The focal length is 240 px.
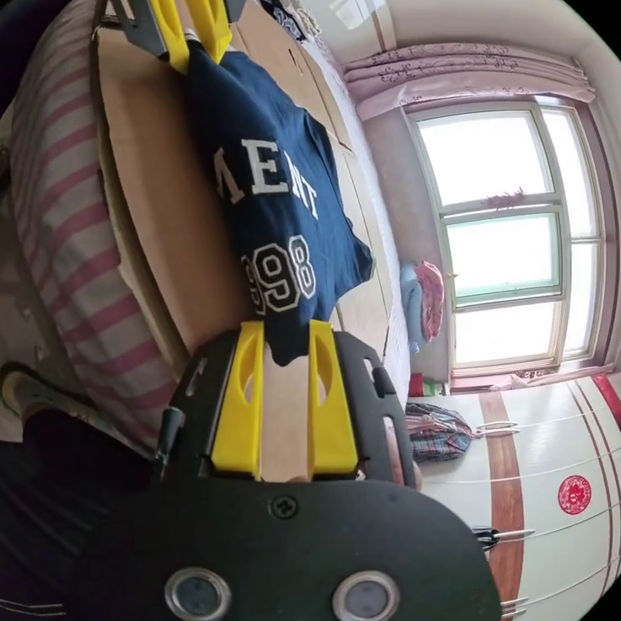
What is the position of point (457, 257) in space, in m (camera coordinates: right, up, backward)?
(1.927, 0.712, -2.790)

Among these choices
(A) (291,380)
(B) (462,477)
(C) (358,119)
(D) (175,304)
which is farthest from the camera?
(C) (358,119)

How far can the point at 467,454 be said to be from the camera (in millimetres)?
1730

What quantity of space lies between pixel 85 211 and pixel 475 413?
3259mm

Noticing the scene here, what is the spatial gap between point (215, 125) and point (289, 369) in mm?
298

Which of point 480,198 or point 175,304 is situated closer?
point 175,304

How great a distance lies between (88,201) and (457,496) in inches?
95.02

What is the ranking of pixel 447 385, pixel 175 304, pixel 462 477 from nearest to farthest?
1. pixel 175 304
2. pixel 462 477
3. pixel 447 385

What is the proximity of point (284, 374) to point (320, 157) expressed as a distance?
1.131ft

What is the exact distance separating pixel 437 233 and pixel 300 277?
2.835 metres

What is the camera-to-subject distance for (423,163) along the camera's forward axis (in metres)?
2.240

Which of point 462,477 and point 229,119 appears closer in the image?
point 229,119

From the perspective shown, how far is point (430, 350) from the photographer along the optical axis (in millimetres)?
3005

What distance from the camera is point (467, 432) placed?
6.299 feet

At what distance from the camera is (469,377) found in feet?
10.082

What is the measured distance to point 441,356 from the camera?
2.991m

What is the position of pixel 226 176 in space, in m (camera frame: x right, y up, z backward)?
(-0.075, 0.127, -0.195)

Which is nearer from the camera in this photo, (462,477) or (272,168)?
(272,168)

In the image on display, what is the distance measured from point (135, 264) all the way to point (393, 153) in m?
2.945

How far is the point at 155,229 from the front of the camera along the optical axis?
166 mm

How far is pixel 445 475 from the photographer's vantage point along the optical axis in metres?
1.589

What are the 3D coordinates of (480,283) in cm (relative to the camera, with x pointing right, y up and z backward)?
(232.2, 39.9, -280.3)

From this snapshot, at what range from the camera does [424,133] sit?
2.355m
